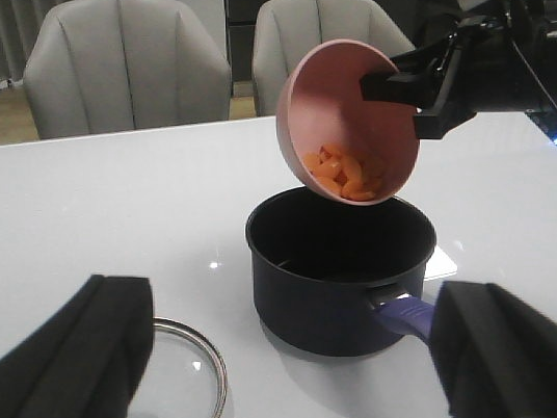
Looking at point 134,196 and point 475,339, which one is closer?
point 475,339

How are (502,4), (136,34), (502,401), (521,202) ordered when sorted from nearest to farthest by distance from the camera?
(502,401)
(502,4)
(521,202)
(136,34)

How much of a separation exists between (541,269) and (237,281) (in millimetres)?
322

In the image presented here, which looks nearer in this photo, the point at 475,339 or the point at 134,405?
the point at 475,339

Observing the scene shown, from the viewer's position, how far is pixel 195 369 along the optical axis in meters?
0.436

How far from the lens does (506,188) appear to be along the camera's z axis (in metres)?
0.705

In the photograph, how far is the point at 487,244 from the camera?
581mm

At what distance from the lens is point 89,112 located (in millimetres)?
1285

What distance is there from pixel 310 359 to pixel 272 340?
40mm

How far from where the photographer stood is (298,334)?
436 mm

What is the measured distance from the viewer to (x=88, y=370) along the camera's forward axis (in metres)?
0.080

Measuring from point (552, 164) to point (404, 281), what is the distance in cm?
50.1

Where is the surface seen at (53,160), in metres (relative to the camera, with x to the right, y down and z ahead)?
(-0.347, -0.075, 0.799)

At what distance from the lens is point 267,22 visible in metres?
1.320

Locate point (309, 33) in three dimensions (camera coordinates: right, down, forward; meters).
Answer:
(0.084, -0.480, 1.385)

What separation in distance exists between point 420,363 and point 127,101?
3.646 ft

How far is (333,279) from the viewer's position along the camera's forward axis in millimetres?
529

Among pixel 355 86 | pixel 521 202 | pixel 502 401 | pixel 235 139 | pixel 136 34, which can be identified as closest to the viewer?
pixel 502 401

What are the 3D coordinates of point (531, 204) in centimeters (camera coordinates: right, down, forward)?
(33.2, -0.6, 66.5)

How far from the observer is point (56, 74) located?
47.07 inches

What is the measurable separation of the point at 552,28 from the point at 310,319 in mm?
282

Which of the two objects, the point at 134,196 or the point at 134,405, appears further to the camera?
the point at 134,196

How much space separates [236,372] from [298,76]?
251 mm
